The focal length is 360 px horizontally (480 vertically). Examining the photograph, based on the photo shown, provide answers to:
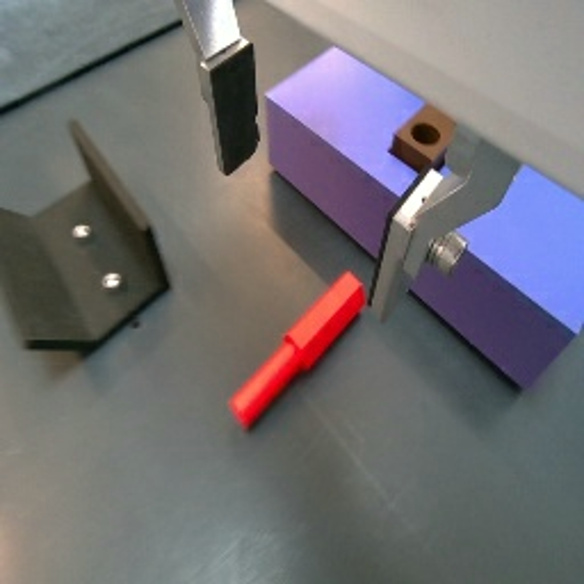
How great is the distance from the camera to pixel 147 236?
0.727 feet

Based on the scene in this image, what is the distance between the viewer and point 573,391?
0.216 meters

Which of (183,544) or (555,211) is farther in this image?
(555,211)

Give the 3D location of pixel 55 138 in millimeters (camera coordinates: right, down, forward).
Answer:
(-223, -112, 343)

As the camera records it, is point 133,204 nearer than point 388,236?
No

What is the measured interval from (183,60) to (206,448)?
0.343m

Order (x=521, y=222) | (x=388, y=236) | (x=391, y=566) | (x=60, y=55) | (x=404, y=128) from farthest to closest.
(x=60, y=55) > (x=404, y=128) > (x=521, y=222) > (x=391, y=566) > (x=388, y=236)

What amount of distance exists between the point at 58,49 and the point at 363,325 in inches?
15.44

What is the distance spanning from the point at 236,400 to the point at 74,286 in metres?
0.141

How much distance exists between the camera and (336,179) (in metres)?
0.255

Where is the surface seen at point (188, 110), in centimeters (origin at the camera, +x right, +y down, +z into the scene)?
(-9.9, -13.8, 36.0)

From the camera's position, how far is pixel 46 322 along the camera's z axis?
21.3 centimetres

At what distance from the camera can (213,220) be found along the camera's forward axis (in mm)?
288

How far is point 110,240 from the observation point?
270 mm

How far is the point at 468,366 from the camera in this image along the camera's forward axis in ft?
0.738

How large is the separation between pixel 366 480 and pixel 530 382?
0.348 ft

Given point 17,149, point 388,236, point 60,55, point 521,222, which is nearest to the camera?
point 388,236

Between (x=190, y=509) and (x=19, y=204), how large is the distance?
253 mm

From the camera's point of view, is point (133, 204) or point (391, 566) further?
point (133, 204)

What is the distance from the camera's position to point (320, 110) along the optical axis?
26.3 centimetres

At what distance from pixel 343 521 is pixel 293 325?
95mm

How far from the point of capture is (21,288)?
0.219 m

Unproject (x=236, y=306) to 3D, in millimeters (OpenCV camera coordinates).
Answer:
(-35, 8, 249)
